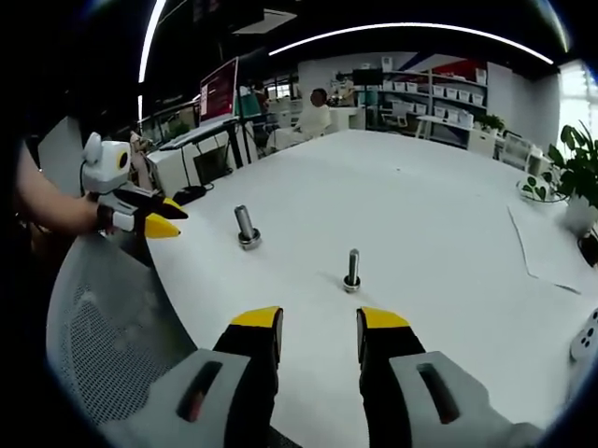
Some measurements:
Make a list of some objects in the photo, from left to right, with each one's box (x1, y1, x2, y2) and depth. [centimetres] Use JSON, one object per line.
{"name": "computer monitor", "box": [195, 58, 238, 126], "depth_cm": 62.7}
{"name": "white storage bin", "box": [381, 56, 392, 73], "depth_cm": 362.1}
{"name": "white storage bin", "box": [446, 88, 458, 99], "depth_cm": 305.1}

